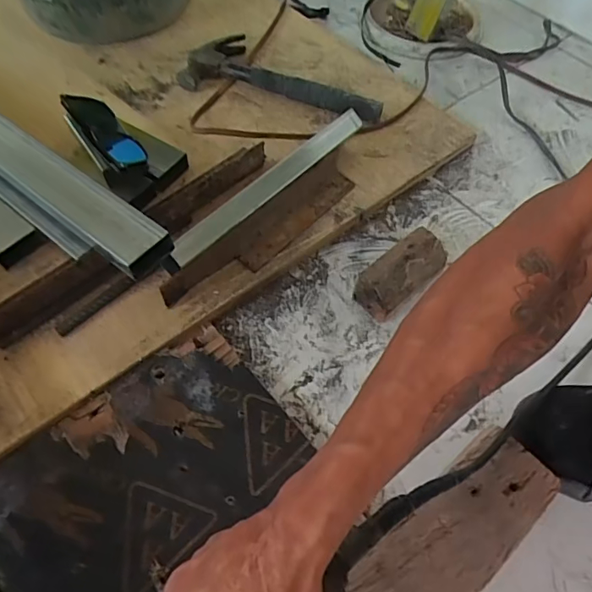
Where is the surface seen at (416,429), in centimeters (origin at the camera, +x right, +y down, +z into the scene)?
(6.7, 7.4, 26.9)

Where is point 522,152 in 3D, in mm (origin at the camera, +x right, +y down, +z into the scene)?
(315, -199, 672)

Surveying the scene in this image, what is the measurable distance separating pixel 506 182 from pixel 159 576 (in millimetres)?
591

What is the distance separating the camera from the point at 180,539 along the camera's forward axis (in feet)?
1.29

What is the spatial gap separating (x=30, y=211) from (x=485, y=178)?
55.6 centimetres

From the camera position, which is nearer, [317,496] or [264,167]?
[317,496]

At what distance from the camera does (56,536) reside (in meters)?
0.40

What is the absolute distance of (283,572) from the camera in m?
0.24

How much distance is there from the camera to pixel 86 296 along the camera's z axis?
19.85 inches

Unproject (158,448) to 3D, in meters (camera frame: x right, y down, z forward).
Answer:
(-0.123, 0.137, 0.434)

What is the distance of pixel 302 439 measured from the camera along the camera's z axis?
44.0 cm

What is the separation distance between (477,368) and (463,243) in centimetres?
34.1

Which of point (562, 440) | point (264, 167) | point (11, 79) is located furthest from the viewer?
point (11, 79)

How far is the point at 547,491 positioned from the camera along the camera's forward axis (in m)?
0.40

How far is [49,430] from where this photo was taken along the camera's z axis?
438mm

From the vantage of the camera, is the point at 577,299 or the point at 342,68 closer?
the point at 577,299

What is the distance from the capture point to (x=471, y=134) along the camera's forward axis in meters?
0.66

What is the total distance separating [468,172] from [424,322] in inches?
16.86

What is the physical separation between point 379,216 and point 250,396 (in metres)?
0.28

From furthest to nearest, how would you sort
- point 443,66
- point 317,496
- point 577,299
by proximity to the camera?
point 443,66, point 577,299, point 317,496

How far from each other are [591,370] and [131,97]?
2.209 feet

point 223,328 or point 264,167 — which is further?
point 264,167

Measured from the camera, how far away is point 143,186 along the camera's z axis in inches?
21.93
